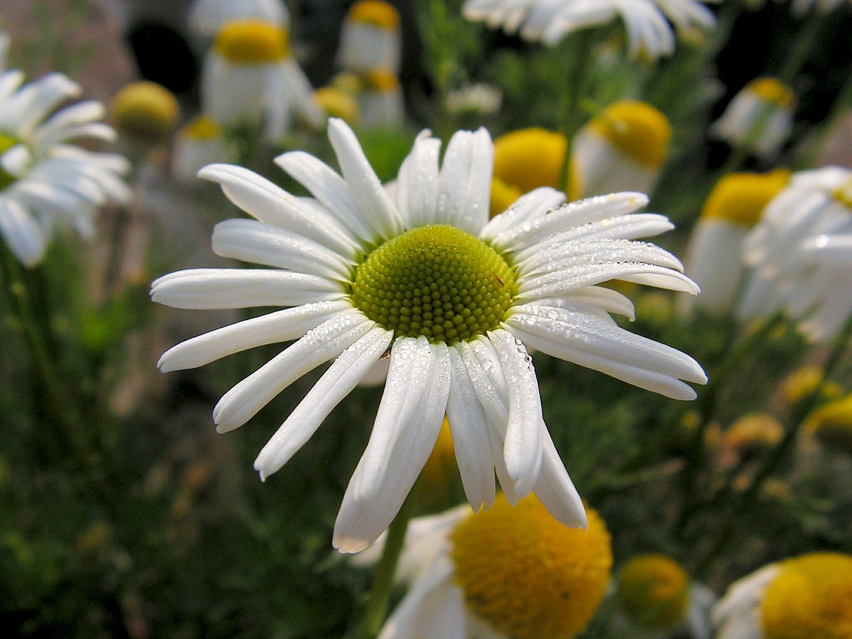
Grasp planning: width of the white petal at [394, 448] in cm?
~0.4 cm

the depth at the white petal at [394, 448] in cm?
~6.5 cm

Where along the depth axis is the daisy petal at [323, 399], counting from the camera in cm?
~6.6 cm

What would you say the width of the yellow disc floret at [435, 285] is in cm?
~1.2 cm

Planning a pinch grasp on the white daisy flower at [425, 315]: how wide is it in cm?
~3.8 cm

Actual length of the white petal at [394, 448], please. In cm, please.
~1.4 cm

Estimate depth: the white daisy flower at [425, 315]. In cm, please.
~7.4 cm

How big is the daisy petal at [323, 399] along its longest side in cm?
~1.2 cm

